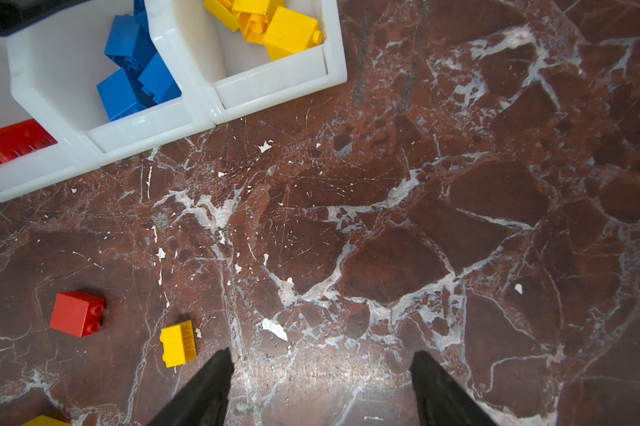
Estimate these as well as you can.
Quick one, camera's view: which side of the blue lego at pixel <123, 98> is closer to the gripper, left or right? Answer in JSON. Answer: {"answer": "right"}
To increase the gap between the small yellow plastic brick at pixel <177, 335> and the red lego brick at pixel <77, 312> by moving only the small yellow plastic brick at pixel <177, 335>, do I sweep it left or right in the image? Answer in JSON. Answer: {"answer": "right"}
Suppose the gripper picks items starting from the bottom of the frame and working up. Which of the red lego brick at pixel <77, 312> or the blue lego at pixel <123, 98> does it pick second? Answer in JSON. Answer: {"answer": "the blue lego"}
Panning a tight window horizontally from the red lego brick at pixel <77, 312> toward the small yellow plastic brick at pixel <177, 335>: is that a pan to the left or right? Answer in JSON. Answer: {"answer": "right"}
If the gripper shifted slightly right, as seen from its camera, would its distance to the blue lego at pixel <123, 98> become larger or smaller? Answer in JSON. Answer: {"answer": "larger"}
